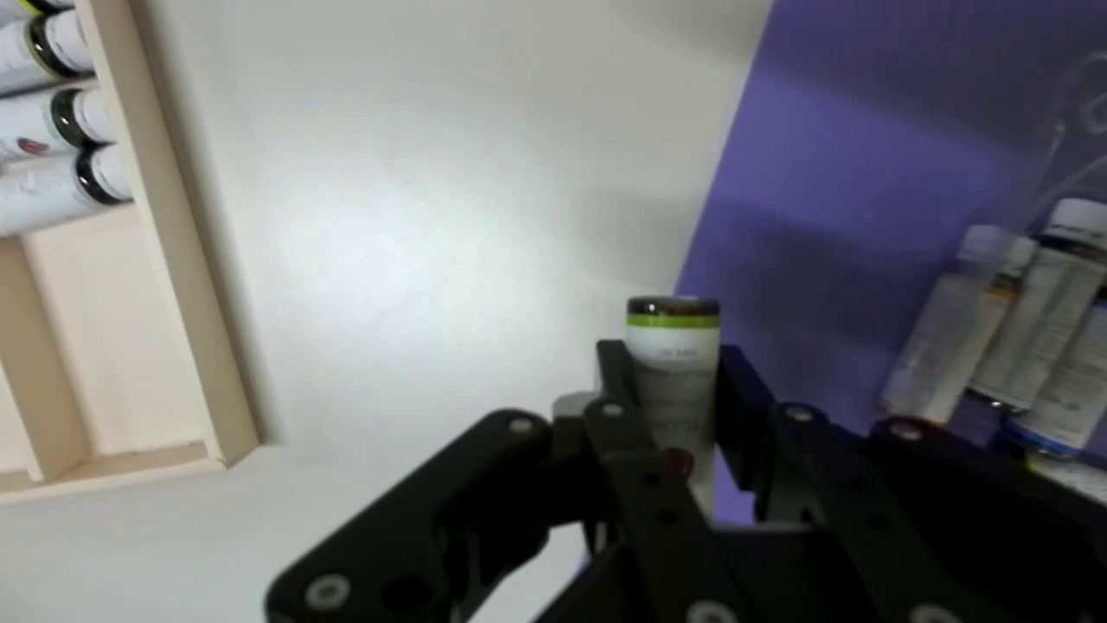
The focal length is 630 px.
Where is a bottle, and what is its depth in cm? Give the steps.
Position in the image: (63, 189)
Opposite edges: (50, 159), (68, 221)
Size in pixels = sqrt((68 - 50)^2 + (221 - 159)^2) = 65 px
True size ≈ 2.5 cm
Distance = focal length * true size / size in pixels = 630 * 2.5 / 65 = 24.2 cm
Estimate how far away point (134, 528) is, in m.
0.315
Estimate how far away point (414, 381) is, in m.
0.284
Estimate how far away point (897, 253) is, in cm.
24.9
